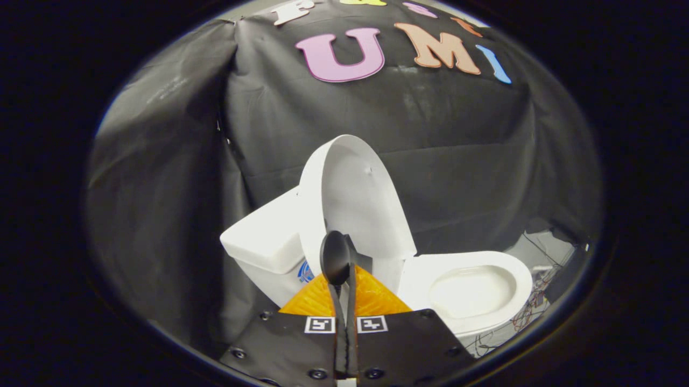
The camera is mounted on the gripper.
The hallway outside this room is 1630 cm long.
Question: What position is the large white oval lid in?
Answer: Raised open

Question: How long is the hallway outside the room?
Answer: The hallway is 1630 cm long.

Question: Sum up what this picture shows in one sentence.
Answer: A fisheye view from behind a gripper shows a white toilet in front of a black cloth backdrop with colourful letters on it.

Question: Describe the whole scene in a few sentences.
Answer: A white toilet with its lid up stands in front of a dark fabric backdrop, and colourful letters are fixed along the top. In the foreground is a gripper with black and orange parts and two black-and-white square markers. Some wires are visible on the right side, beyond the toilet bowl.

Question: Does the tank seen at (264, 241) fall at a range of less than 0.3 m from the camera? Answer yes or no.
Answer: yes

